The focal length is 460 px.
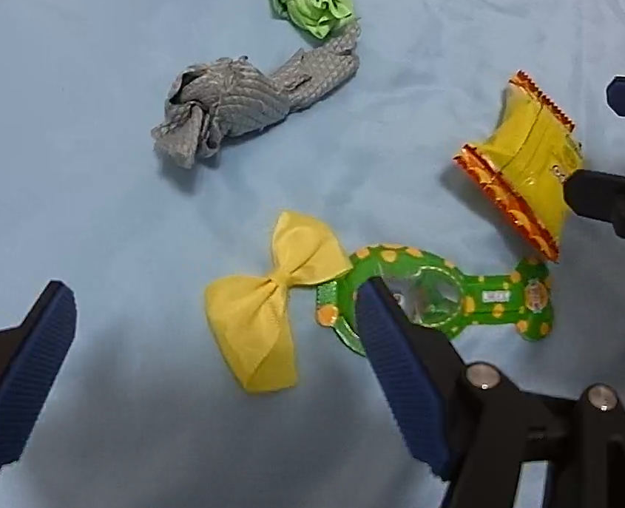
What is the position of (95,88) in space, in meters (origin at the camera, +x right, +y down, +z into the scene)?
(-0.108, -0.082, 0.198)

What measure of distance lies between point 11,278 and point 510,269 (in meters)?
0.22

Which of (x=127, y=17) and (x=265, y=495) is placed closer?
(x=265, y=495)

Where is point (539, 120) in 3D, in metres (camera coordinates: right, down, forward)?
(0.112, -0.057, 0.193)

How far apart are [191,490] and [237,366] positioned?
0.05 meters

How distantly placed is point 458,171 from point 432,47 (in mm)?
79

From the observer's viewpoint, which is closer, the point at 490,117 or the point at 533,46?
the point at 490,117

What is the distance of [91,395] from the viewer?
15.6 centimetres

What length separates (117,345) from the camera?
163 millimetres

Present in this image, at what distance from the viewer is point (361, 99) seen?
0.703ft

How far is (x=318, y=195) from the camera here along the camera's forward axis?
194 mm

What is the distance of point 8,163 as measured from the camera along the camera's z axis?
180mm

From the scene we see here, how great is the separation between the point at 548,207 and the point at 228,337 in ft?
0.48

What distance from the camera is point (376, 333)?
4.43 inches

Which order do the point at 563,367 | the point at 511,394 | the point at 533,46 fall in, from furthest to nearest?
the point at 533,46 > the point at 563,367 > the point at 511,394

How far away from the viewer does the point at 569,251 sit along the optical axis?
199mm

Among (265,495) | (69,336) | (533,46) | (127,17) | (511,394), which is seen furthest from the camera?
(533,46)

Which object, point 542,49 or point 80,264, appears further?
point 542,49

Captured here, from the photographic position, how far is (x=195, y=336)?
0.17 m

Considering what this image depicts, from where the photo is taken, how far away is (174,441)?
0.15m

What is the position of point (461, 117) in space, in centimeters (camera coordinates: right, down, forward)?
(7.9, -6.6, 21.8)

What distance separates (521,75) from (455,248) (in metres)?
0.11

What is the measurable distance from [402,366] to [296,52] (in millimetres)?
169
